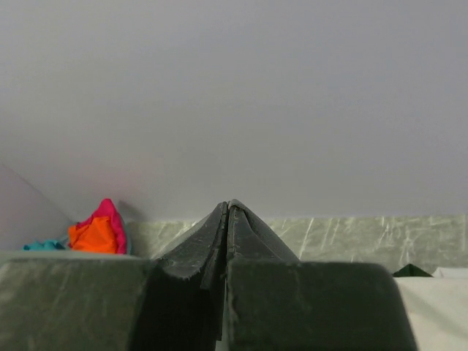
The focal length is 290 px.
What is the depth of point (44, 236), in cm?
91.2
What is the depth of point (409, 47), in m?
0.397
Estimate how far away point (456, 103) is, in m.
0.444
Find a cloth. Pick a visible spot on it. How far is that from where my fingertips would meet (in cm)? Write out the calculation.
Where the fingertips would meet: pixel (229, 210), depth ≈ 14.9 cm
Cloth: pixel (49, 245), depth ≈ 80.3 cm
Forward = object depth - fingertip depth = 80.3 - 14.9 = 65.4 cm
Right of the fingertips ≈ -53.4 cm
Down from the fingertips ≈ 18.2 cm
Straight-line distance = sqrt(forward^2 + right^2 + down^2) = sqrt(65.4^2 + (-53.4)^2 + 18.2^2) = 86.4 cm
